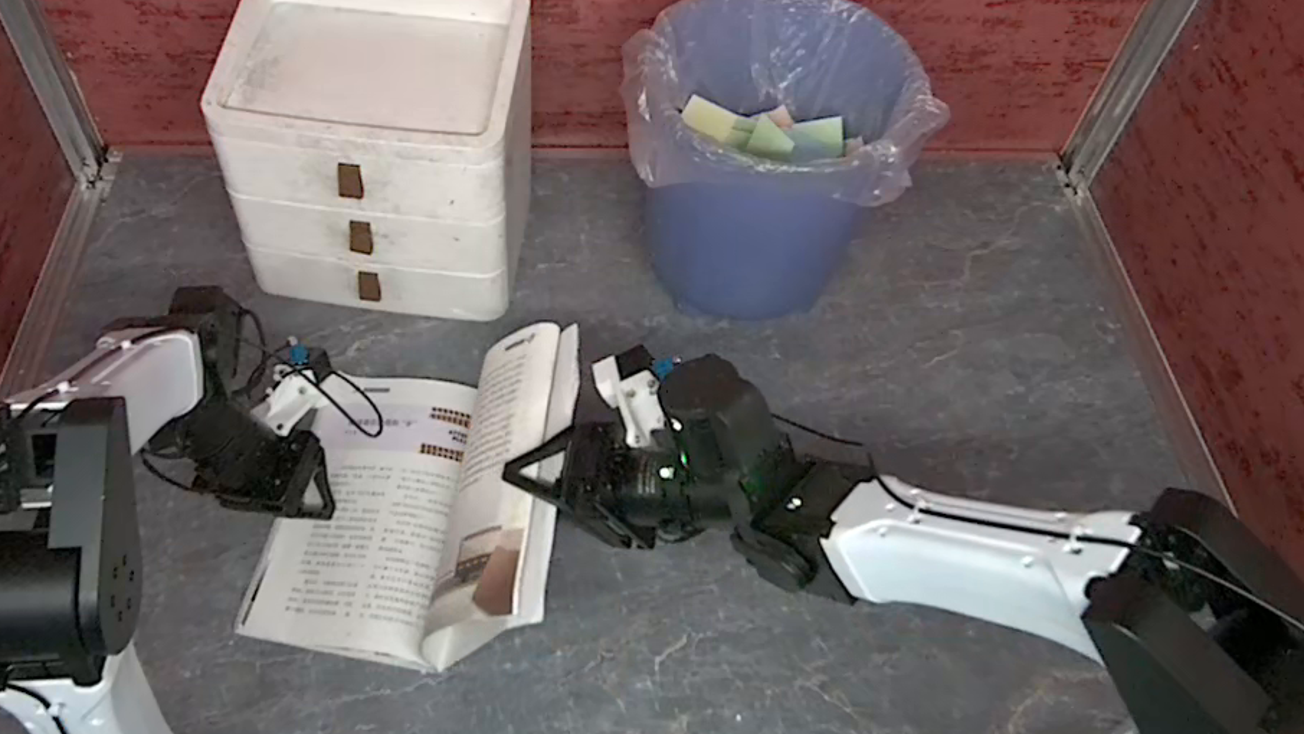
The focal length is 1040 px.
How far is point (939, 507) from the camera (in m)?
0.593
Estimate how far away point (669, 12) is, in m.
0.965
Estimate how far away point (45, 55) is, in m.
1.130
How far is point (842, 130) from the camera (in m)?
1.047
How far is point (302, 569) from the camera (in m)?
0.908
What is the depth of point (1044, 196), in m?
1.205
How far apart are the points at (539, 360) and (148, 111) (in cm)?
62.6
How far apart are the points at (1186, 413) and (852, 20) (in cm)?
54.4
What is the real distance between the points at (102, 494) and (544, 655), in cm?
47.6
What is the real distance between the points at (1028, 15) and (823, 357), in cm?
43.3
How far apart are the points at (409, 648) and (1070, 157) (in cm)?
95.6
